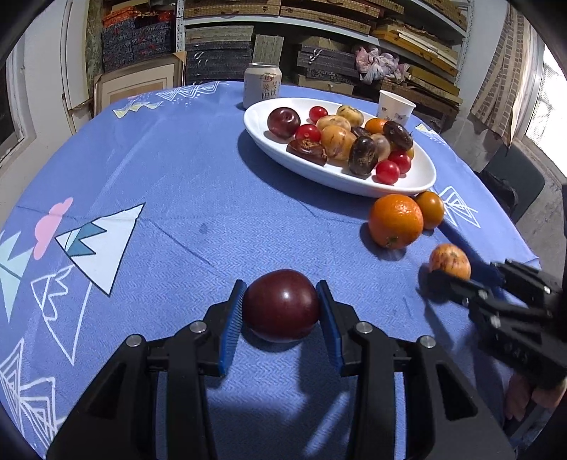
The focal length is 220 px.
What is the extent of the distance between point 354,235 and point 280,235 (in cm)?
6.2

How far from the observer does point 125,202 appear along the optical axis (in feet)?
0.552

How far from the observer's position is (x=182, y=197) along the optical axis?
0.586 feet

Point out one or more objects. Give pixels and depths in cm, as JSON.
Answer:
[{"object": "drink can", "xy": [262, 88], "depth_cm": 30.5}, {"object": "smaller orange tomato", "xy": [430, 210], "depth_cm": 17.3}, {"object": "white oval plate", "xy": [340, 177], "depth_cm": 16.5}, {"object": "dark red plum", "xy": [281, 305], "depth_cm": 9.5}, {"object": "paper cup", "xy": [395, 106], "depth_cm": 29.3}]

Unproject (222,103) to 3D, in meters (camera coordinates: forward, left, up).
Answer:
(0.360, 0.112, 0.252)

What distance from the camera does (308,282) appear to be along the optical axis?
10.9cm

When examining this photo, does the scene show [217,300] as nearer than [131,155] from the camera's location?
Yes

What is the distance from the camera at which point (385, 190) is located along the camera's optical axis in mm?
165

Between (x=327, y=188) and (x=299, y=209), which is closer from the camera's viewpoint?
(x=299, y=209)

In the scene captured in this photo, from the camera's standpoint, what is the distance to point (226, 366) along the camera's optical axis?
67 millimetres

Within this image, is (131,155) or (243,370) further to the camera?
(131,155)

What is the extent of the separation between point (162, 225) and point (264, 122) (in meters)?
0.189

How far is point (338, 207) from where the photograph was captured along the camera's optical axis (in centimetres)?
19.2

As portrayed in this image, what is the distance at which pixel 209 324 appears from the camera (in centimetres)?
8.1

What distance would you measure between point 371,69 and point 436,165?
103.9 centimetres

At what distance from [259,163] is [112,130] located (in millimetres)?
301

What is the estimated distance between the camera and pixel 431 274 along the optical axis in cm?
13.3

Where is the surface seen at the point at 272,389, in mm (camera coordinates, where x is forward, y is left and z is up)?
(94, 4, -84)
